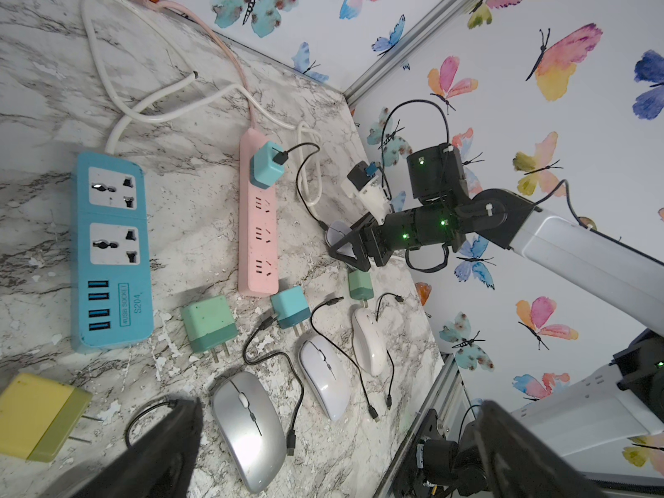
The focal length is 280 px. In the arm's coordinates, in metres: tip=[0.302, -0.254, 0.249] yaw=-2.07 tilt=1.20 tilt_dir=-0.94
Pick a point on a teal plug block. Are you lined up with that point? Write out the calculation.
Teal plug block: pixel (267, 172)
Going straight down, the gripper lands at: (126, 424)
Offset right in the picture ≈ 0.053 m
Offset up in the picture ≈ 0.260 m
Picture right, in the arm's axes = (cos(yaw), sin(yaw)) = (cos(-2.07), sin(-2.07)) = (-0.479, -0.878)
Picture up, in the arm's axes = (-sin(yaw), cos(yaw)) = (0.878, -0.479)
Move = offset right × picture right + offset up × picture up = 0.053 × (-0.479, -0.878) + 0.260 × (0.878, -0.479) = (0.203, -0.171) m
Goal = tip + move = (0.302, -0.254) + (0.203, -0.171) = (0.505, -0.425) m
Distance to move = √(0.203² + (-0.171)²) = 0.265 m
Lined up (within 0.02 m)? 0.265 ≥ 0.02, so no
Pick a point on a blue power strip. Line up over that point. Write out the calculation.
Blue power strip: pixel (111, 274)
Going straight down, the gripper lands at: (126, 424)
Offset right in the picture ≈ -0.052 m
Offset up in the picture ≈ 0.099 m
Picture right, in the arm's axes = (cos(yaw), sin(yaw)) = (cos(-2.07), sin(-2.07)) = (-0.479, -0.878)
Picture up, in the arm's axes = (-sin(yaw), cos(yaw)) = (0.878, -0.479)
Move = offset right × picture right + offset up × picture up = -0.052 × (-0.479, -0.878) + 0.099 × (0.878, -0.479) = (0.112, -0.002) m
Goal = tip + move = (0.302, -0.254) + (0.112, -0.002) = (0.414, -0.256) m
Distance to move = √(0.112² + (-0.002)²) = 0.112 m
Lined up to begin with (within 0.02 m)? 0.112 ≥ 0.02, so no
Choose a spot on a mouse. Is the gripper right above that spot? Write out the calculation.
Mouse: pixel (247, 419)
Going straight down, the gripper lands at: (126, 424)
Offset right in the picture ≈ 0.099 m
Offset up in the picture ≈ 0.005 m
Picture right, in the arm's axes = (cos(yaw), sin(yaw)) = (cos(-2.07), sin(-2.07)) = (-0.479, -0.878)
Picture up, in the arm's axes = (-sin(yaw), cos(yaw)) = (0.878, -0.479)
Move = offset right × picture right + offset up × picture up = 0.099 × (-0.479, -0.878) + 0.005 × (0.878, -0.479) = (-0.043, -0.089) m
Goal = tip + move = (0.302, -0.254) + (-0.043, -0.089) = (0.259, -0.343) m
Distance to move = √((-0.043)² + (-0.089)²) = 0.099 m
Lined up (within 0.02 m)? 0.099 ≥ 0.02, so no
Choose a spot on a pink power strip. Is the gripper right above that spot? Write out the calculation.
Pink power strip: pixel (258, 270)
Going straight down, the gripper lands at: (126, 424)
Offset right in the picture ≈ 0.083 m
Offset up in the picture ≈ 0.153 m
Picture right, in the arm's axes = (cos(yaw), sin(yaw)) = (cos(-2.07), sin(-2.07)) = (-0.479, -0.878)
Picture up, in the arm's axes = (-sin(yaw), cos(yaw)) = (0.878, -0.479)
Move = offset right × picture right + offset up × picture up = 0.083 × (-0.479, -0.878) + 0.153 × (0.878, -0.479) = (0.095, -0.146) m
Goal = tip + move = (0.302, -0.254) + (0.095, -0.146) = (0.397, -0.400) m
Distance to move = √(0.095² + (-0.146)²) = 0.174 m
Lined up (within 0.02 m)? 0.174 ≥ 0.02, so no
